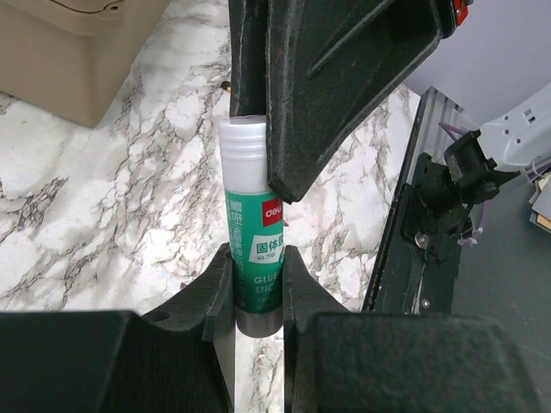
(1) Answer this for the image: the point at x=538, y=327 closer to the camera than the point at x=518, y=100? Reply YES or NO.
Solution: YES
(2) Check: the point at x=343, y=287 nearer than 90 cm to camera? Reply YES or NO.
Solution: YES
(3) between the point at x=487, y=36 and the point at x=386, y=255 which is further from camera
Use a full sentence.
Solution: Of the point at x=487, y=36 and the point at x=386, y=255, the one farther from the camera is the point at x=487, y=36.
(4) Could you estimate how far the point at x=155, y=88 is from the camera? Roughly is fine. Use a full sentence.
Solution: The camera depth at the point at x=155, y=88 is 46 cm.
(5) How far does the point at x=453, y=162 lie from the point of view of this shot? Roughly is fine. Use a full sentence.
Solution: Along the camera's viewing axis, the point at x=453, y=162 is 48 cm out.
